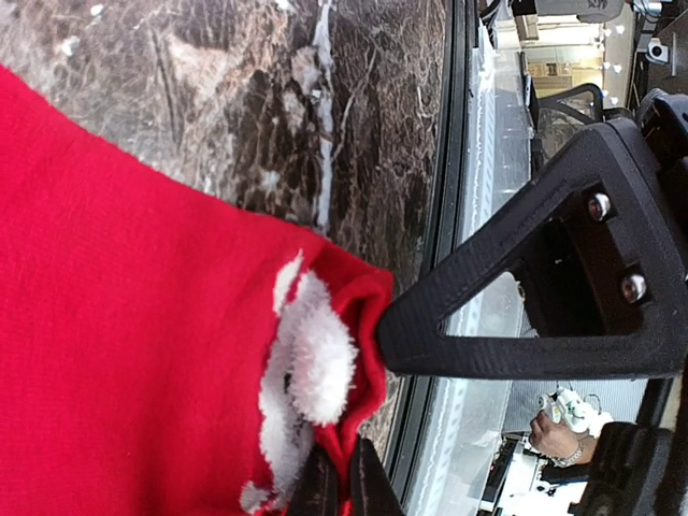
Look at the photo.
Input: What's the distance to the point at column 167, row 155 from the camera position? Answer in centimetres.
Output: approx. 6.0 centimetres
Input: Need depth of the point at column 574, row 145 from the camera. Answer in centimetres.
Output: approx. 7.8 centimetres
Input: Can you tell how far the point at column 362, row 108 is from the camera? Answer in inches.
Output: approx. 4.5 inches
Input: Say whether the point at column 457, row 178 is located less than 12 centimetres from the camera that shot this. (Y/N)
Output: N
